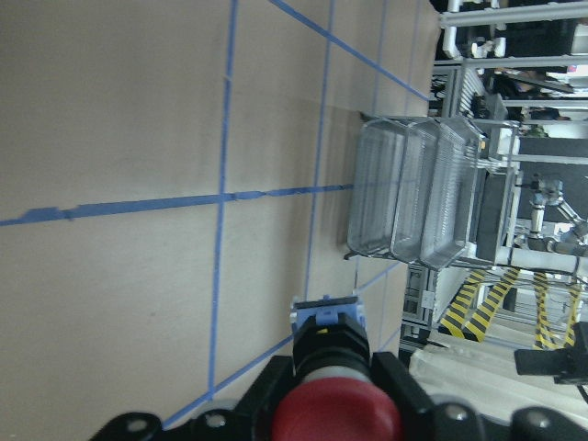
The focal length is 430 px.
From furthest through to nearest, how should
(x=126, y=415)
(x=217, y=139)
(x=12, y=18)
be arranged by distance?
1. (x=217, y=139)
2. (x=12, y=18)
3. (x=126, y=415)

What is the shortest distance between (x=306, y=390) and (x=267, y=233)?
1.543 feet

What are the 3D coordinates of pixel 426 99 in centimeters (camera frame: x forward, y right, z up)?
(125.9, 38.4, 36.2)

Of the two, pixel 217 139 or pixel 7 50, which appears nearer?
pixel 7 50

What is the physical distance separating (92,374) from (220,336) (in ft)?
0.584

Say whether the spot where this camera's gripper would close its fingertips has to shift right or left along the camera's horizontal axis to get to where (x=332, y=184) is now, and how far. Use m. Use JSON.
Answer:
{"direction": "right", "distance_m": 0.050}

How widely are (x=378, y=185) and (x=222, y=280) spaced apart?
439 millimetres

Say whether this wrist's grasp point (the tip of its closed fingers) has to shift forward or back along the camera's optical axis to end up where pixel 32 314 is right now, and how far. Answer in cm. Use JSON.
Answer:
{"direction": "forward", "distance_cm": 15.3}

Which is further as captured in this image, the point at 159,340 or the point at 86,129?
the point at 159,340

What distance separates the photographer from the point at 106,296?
36.9cm

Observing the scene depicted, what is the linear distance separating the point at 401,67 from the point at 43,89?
0.878 meters

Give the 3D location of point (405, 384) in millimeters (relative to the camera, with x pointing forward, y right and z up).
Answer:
(119, 30, -45)

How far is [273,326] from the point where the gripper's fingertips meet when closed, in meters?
0.491

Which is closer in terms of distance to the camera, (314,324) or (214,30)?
(314,324)

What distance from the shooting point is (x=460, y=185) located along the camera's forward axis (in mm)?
977

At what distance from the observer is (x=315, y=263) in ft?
2.415

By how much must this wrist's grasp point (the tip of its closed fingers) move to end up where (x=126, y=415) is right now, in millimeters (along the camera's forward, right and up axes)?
(-59, -53, 11)

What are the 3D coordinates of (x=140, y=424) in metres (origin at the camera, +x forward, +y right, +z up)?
(0.098, -0.036, -0.047)

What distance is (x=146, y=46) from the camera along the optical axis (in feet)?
1.208

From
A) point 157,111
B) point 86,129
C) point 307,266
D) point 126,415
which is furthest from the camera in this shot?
point 307,266

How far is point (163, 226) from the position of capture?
1.368 feet

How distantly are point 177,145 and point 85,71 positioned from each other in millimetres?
111

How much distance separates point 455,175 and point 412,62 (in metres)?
0.334

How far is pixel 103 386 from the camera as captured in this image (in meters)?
0.379

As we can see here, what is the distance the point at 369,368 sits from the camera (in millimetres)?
143

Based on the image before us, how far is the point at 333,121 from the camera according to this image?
72.3cm

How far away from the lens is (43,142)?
303mm
